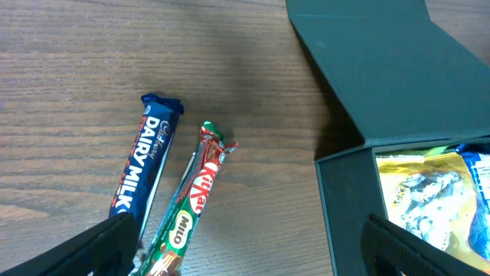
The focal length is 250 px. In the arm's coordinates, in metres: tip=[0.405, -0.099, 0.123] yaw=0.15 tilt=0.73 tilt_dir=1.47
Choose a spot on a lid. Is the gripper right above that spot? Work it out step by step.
Lid: pixel (409, 80)
Where the gripper would land: (212, 211)
Gap right in the picture ~ 0.173 m
Gap up in the picture ~ 0.119 m
Picture right, in the arm's axes = (cos(yaw), sin(yaw)) = (cos(0.15), sin(0.15)) = (0.989, 0.149)
Picture up, in the arm's axes = (-sin(yaw), cos(yaw)) = (-0.149, 0.989)
Move = gap right * picture right + gap up * picture up = 0.173 * (0.989, 0.149) + 0.119 * (-0.149, 0.989) = (0.153, 0.143) m
New position = tip + move = (0.405, -0.099) + (0.153, 0.143) = (0.558, 0.044) m
Length of the move = sqrt(0.153**2 + 0.143**2) = 0.209 m
Lined up (within 0.02 m)? 0.209 >= 0.02, so no
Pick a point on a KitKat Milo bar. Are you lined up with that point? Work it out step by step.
KitKat Milo bar: pixel (161, 264)
Where the gripper would land: (212, 211)
Gap right in the picture ~ -0.038 m
Gap up in the picture ~ -0.037 m
Picture right, in the arm's axes = (cos(yaw), sin(yaw)) = (cos(0.15), sin(0.15)) = (0.989, 0.149)
Picture up, in the arm's axes = (-sin(yaw), cos(yaw)) = (-0.149, 0.989)
Move = gap right * picture right + gap up * picture up = -0.038 * (0.989, 0.149) + (-0.037) * (-0.149, 0.989) = (-0.032, -0.042) m
New position = tip + move = (0.405, -0.099) + (-0.032, -0.042) = (0.373, -0.141) m
Length of the move = sqrt((-0.032)**2 + (-0.042)**2) = 0.053 m
Lined up (within 0.02 m)? 0.053 >= 0.02, so no
